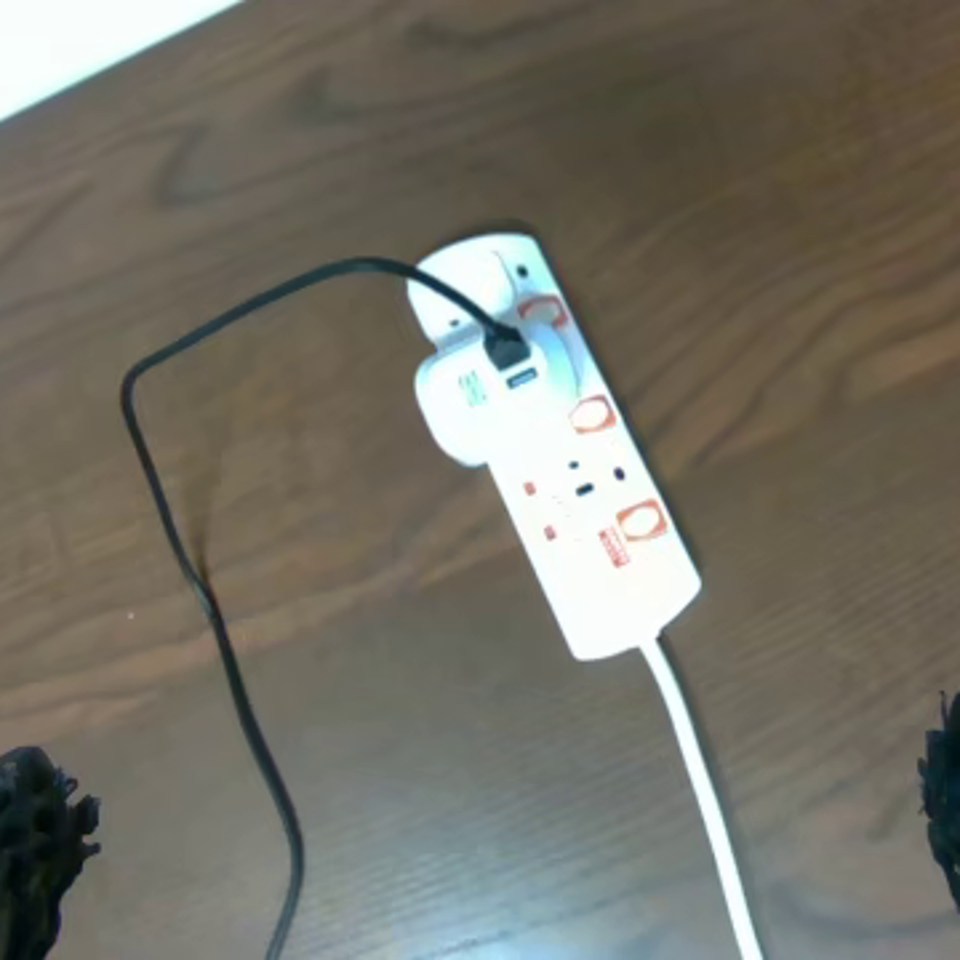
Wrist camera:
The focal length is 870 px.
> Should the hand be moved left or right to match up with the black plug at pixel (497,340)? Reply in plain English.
It's right for the black plug at pixel (497,340).
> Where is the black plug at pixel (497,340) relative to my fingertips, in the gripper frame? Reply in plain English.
Shift 1.0 centimetres right, 3.0 centimetres down and 28.9 centimetres forward.
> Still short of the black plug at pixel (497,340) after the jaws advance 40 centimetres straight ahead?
no
